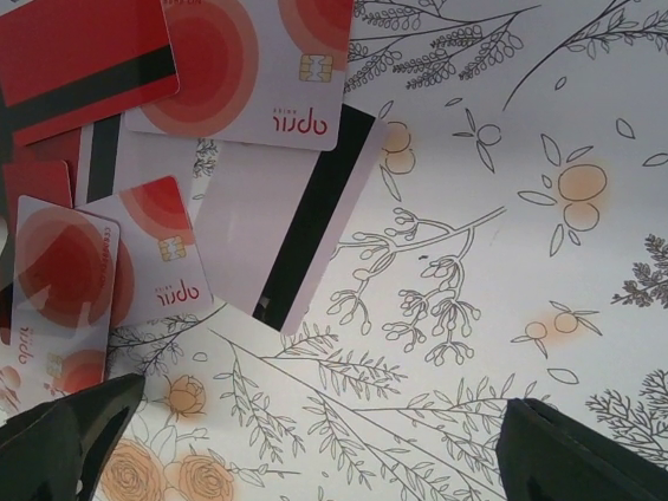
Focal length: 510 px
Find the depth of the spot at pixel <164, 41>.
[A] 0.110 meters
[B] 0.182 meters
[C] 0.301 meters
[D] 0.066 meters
B
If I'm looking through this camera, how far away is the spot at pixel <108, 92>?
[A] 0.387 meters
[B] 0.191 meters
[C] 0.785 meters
B
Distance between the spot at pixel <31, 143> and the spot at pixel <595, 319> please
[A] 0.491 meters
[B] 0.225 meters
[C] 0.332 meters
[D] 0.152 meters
B
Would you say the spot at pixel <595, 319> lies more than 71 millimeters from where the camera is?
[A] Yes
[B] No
A
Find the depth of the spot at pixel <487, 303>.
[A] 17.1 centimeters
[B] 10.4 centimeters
A
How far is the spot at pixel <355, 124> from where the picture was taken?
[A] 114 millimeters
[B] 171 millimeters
B
